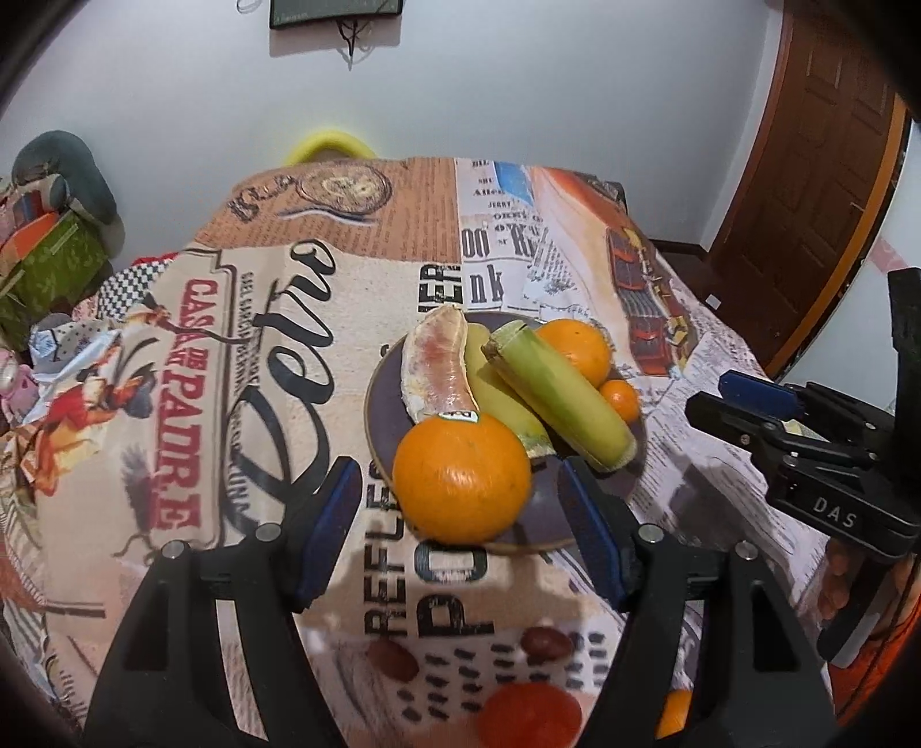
> Would a 5 inches slot accommodate the big orange @ x=461, y=476 widthwise?
yes
> Depth-wise, which is further back, the big orange @ x=461, y=476 or the dark round plate @ x=541, y=528? Use a full sentence.
From the camera's viewpoint, the farther of the big orange @ x=461, y=476 and the dark round plate @ x=541, y=528 is the dark round plate.
> For the log: distance between the dark round plate @ x=541, y=528 and the big orange @ x=461, y=476? Use a full sentence.
A straight line from the dark round plate @ x=541, y=528 to the big orange @ x=461, y=476 would be 2.8 inches long.
